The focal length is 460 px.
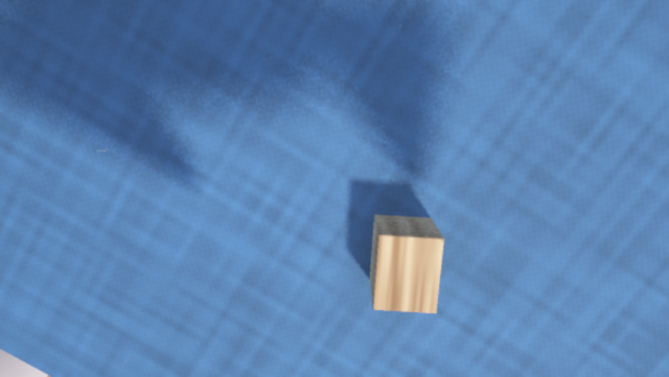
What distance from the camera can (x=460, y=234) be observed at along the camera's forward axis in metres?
0.159

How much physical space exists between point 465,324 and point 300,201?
7.4cm

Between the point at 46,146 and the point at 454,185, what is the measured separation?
0.139 meters

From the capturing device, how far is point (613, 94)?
14.8 centimetres

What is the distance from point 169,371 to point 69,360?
0.125 ft

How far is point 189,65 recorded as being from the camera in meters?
0.149

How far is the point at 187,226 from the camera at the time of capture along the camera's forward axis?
0.529 ft

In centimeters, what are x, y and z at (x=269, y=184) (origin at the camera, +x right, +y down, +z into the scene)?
(-2.2, -0.1, 15.7)

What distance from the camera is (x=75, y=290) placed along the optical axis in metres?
0.168

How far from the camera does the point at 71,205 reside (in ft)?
0.527

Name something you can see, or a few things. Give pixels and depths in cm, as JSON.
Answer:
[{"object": "block", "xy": [406, 264], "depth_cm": 13.8}]

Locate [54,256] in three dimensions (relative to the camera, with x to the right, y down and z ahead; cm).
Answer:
(-10.0, 2.4, 16.5)

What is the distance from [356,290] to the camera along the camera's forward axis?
164 millimetres

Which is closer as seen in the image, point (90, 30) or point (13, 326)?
point (90, 30)

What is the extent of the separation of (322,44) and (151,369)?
0.134 m

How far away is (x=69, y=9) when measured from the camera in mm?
147

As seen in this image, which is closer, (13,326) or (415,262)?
(415,262)
